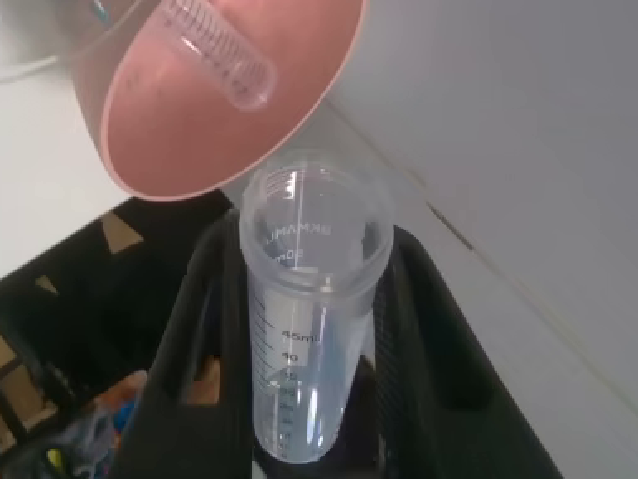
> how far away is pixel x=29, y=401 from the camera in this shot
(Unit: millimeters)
About 858 mm from the camera.
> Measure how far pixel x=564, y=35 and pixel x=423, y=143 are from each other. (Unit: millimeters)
Around 136 mm.
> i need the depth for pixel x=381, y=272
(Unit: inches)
Somewhere near 4.2 in.
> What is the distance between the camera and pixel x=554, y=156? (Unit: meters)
About 0.314 m.
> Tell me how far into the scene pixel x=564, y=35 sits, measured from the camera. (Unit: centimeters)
Depth: 27.0 cm.
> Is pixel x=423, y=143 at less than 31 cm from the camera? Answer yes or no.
No.
